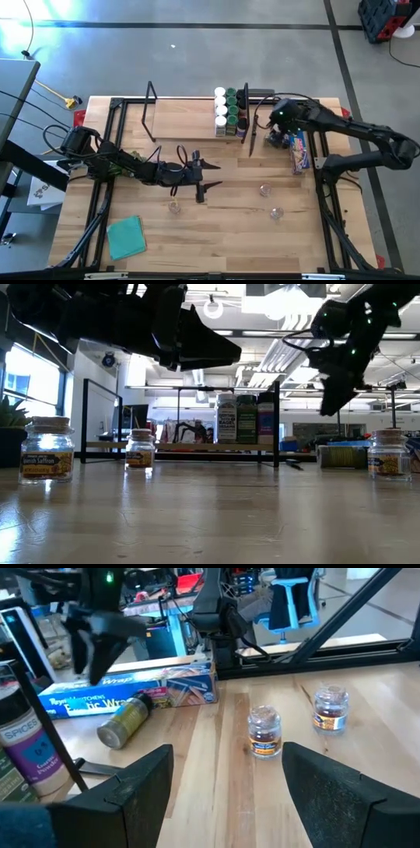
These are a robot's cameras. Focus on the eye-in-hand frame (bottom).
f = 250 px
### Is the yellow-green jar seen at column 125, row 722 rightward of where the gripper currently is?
no

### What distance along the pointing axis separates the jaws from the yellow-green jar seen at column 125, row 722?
26.5cm

